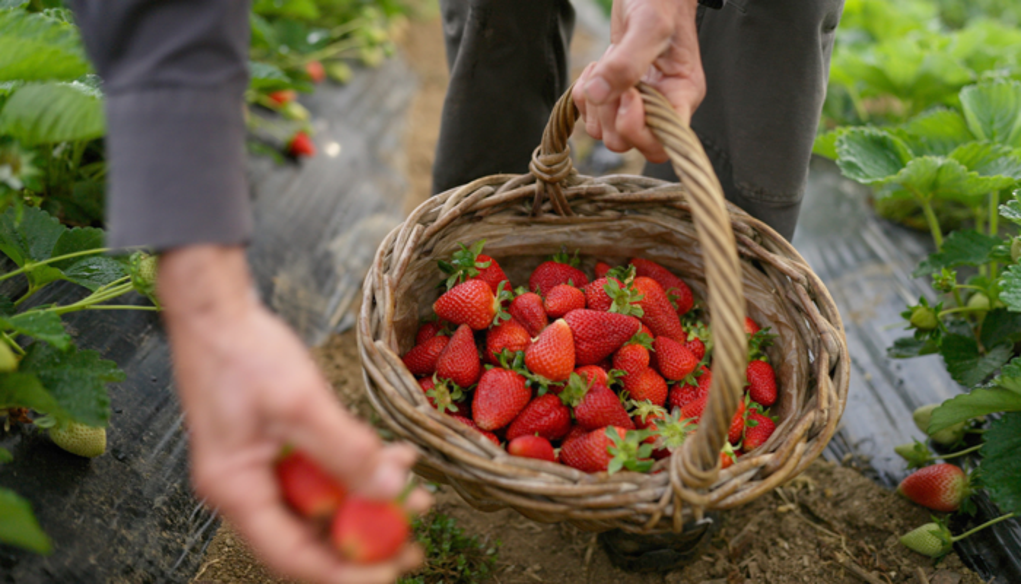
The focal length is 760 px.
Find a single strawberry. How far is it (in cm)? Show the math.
Pixel: (607, 451)
Edge pixels: (560, 451), (651, 451)
Span in pixels = 651 - 560 = 91 px
Real span ≈ 6.4 cm
Depth = focal length * real span / span in pixels = 760 * 6.4 / 91 = 53.5 cm
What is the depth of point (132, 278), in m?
0.603
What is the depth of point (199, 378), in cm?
33.5
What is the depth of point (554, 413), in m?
0.584
